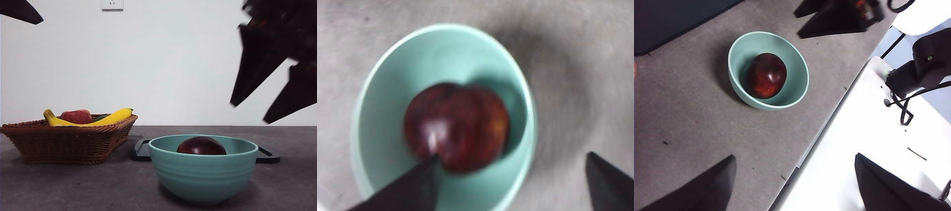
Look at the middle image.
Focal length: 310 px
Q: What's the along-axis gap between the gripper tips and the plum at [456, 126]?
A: 48 mm
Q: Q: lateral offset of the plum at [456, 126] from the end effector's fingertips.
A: Left by 32 mm
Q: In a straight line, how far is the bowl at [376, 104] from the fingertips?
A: 120 mm
